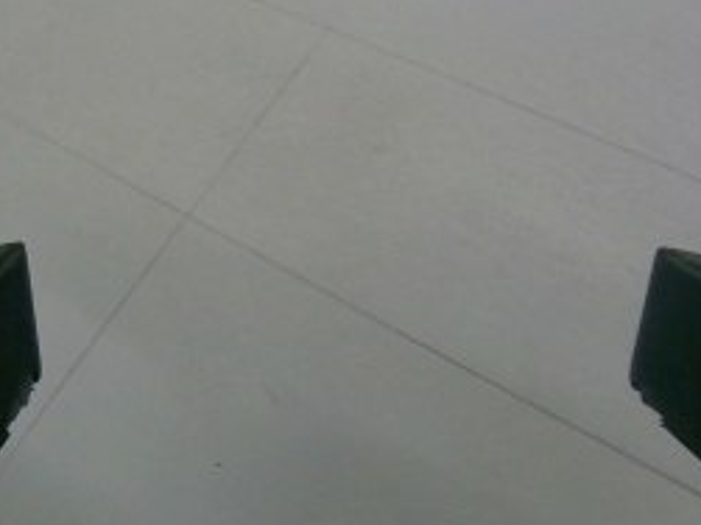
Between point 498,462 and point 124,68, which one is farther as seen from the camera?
point 124,68

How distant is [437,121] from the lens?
21.3 cm

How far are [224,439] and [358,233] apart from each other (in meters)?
0.075

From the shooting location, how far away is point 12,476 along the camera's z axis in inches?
6.32

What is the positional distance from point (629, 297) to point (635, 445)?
0.140 ft

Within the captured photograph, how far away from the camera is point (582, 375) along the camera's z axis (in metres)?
0.182

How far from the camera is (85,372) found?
0.173m

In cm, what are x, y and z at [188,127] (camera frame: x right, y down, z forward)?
(-5.8, -4.8, 20.8)

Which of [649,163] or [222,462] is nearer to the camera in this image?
[222,462]

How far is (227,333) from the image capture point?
18.0cm

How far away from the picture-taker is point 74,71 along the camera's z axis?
215 mm

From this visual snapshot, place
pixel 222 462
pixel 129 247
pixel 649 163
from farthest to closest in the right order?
pixel 649 163
pixel 129 247
pixel 222 462

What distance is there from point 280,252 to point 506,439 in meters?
0.084

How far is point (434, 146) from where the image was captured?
8.26 inches

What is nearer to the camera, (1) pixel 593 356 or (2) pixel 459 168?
(1) pixel 593 356

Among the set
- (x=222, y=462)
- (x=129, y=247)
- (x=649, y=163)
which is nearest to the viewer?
(x=222, y=462)

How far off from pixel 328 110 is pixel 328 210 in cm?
4.0

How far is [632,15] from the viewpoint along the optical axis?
0.236 metres

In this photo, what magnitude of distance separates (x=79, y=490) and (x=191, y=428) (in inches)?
1.34

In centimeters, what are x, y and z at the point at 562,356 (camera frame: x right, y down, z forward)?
(6.0, 2.7, 18.4)

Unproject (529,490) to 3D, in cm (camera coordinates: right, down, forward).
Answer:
(4.6, 6.0, 16.9)

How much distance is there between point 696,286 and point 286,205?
0.130 m

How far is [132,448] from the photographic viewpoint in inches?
6.53
